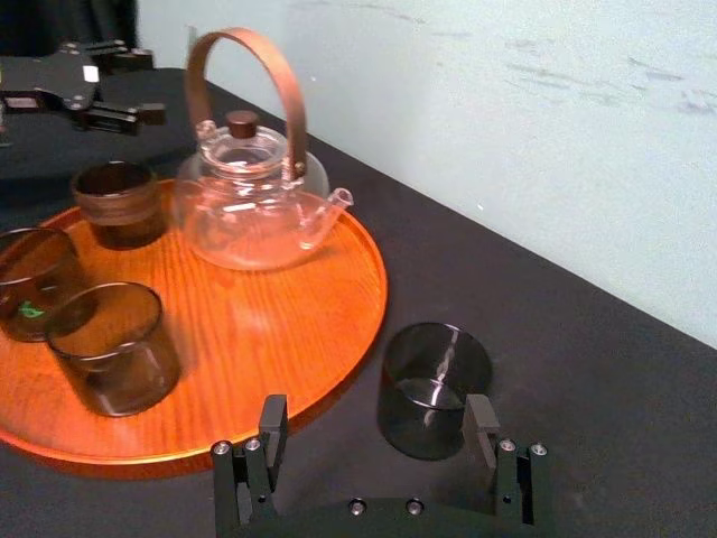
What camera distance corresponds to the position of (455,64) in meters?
0.429

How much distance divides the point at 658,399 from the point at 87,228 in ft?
1.701

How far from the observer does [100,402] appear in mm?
266

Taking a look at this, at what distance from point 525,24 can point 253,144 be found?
0.820ft

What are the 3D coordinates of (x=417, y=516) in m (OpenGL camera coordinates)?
(0.015, -0.066, -0.120)

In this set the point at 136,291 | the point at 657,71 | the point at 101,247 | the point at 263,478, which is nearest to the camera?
the point at 263,478

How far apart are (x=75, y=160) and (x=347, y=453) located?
50.7 centimetres

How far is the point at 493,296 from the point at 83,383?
1.022ft

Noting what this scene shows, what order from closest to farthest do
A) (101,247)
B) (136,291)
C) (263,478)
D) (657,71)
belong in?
(263,478), (136,291), (657,71), (101,247)

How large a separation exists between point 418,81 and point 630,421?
1.218ft

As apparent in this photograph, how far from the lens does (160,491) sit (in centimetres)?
24.8

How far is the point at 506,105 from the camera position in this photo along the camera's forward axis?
0.409m

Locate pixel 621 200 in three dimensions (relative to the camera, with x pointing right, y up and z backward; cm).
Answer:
(22.2, 6.5, -37.3)

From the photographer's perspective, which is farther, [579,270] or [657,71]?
[579,270]

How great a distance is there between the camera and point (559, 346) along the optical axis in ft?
1.136

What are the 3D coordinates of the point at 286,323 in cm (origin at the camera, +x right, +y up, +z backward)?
(-5.9, -3.8, -35.0)

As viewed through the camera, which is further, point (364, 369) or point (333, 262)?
point (333, 262)

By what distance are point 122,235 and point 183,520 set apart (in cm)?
26.0

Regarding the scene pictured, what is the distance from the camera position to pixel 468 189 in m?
0.481

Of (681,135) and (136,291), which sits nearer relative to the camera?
(136,291)

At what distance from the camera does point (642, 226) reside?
37.0 centimetres

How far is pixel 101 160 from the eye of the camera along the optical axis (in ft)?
1.790

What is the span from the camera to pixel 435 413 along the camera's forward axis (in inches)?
9.38
